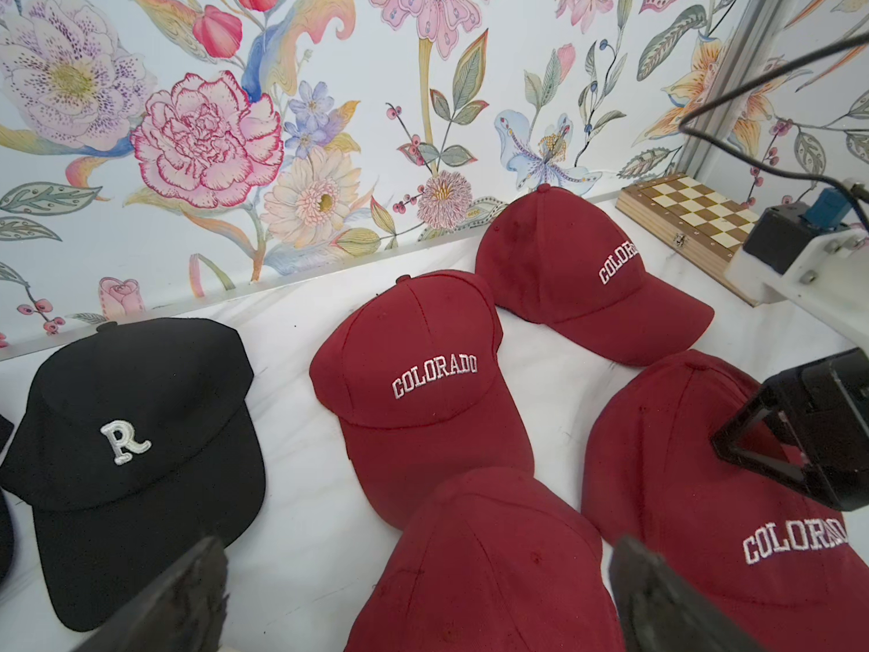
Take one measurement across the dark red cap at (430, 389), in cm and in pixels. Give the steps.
Physical span ≈ 15.6 cm
Opposite edges: (341, 427), (496, 362)
Span in pixels = √((496 - 341)² + (427 - 362)²) = 168 px
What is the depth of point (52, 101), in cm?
36.2
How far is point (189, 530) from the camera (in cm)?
29.6
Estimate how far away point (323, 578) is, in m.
0.29
